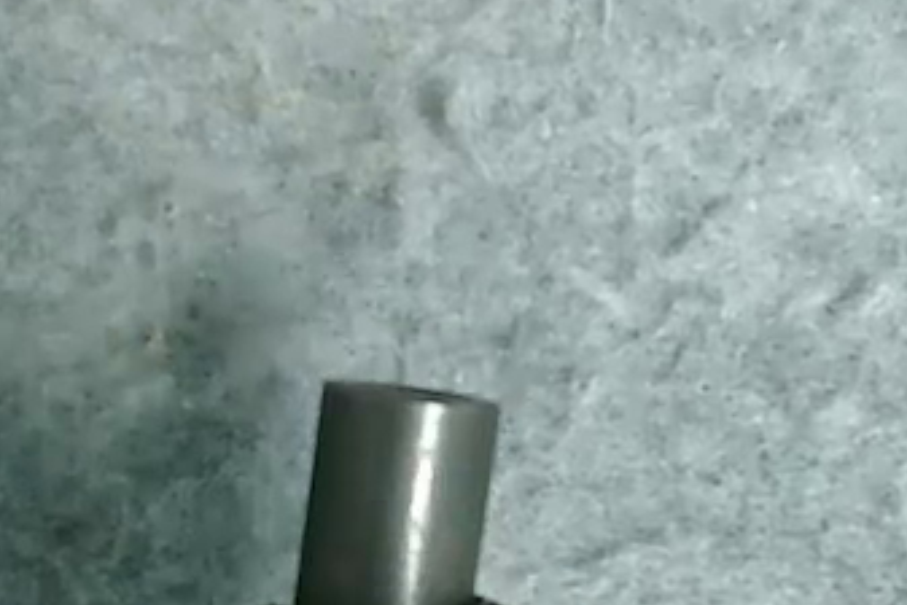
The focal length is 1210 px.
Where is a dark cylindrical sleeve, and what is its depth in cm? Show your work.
Location: (407, 493)
Edge pixels: (300, 555), (476, 579)
Span in pixels = √((476 − 300)² + (579 − 555)²) = 178 px
Physical span ≈ 1.8 cm
Depth = focal length × physical span / span in pixels = 1210 × 1.8 / 178 = 12.2 cm
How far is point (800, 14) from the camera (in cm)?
20.9
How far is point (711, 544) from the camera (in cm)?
17.8
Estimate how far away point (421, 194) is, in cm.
18.8
